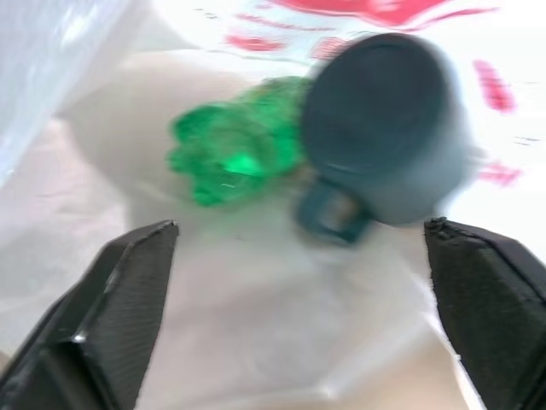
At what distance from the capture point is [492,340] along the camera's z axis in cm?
6.8

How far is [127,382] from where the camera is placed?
0.068 meters

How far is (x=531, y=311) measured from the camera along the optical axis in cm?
6.1

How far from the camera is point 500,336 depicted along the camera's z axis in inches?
2.61

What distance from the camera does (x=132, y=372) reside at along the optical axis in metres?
0.070

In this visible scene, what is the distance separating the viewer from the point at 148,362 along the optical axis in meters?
0.079

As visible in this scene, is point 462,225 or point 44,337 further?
point 462,225

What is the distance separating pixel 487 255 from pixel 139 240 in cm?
7.8

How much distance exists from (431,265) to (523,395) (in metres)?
0.039

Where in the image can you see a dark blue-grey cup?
(388, 128)

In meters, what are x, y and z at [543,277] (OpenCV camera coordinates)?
(0.055, 0.014, 0.066)

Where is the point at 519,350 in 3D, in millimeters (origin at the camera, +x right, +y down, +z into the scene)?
(47, 27, 62)

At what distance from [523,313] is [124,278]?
0.251 ft

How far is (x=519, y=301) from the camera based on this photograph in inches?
2.43

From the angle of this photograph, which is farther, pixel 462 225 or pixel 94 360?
pixel 462 225

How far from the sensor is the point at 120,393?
0.217 feet

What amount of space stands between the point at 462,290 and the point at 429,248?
2.0cm
